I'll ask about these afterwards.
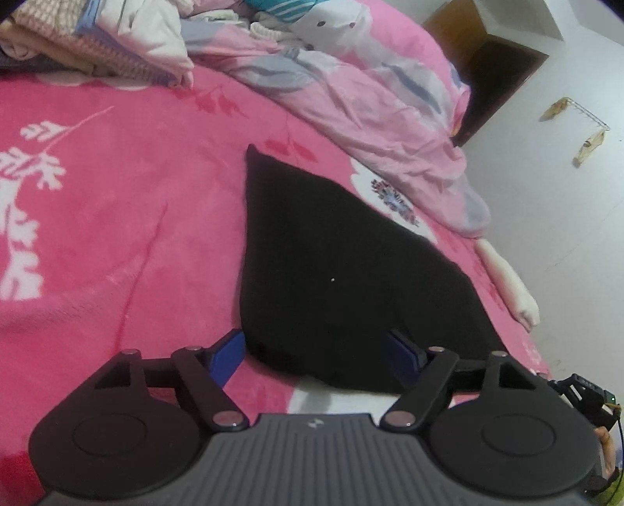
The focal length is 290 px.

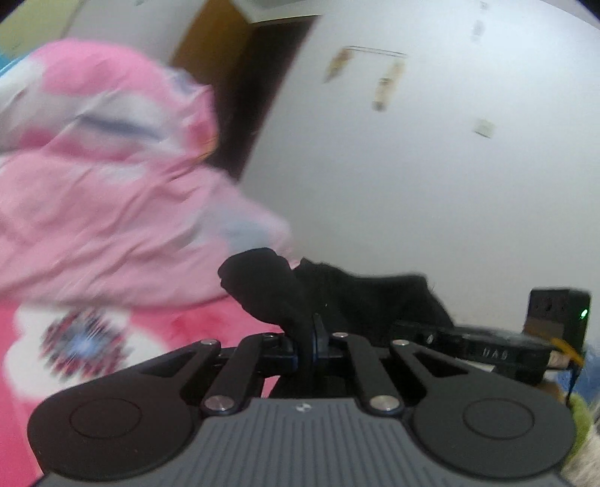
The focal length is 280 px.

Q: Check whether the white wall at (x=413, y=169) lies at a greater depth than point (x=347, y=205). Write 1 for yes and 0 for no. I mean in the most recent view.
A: 0
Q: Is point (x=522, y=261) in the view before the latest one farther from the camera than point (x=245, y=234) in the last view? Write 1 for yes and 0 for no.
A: 1
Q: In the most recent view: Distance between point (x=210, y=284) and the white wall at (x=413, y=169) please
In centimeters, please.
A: 121.9
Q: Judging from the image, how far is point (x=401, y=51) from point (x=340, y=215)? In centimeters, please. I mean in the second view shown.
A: 114.0
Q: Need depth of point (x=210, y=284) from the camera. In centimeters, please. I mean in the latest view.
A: 50.6
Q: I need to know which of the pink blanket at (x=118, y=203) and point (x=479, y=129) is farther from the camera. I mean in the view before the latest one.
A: point (x=479, y=129)
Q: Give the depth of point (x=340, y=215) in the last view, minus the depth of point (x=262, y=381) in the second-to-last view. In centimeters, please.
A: 140.8
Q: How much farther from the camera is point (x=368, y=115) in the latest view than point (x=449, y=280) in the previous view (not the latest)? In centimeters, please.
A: 100.8
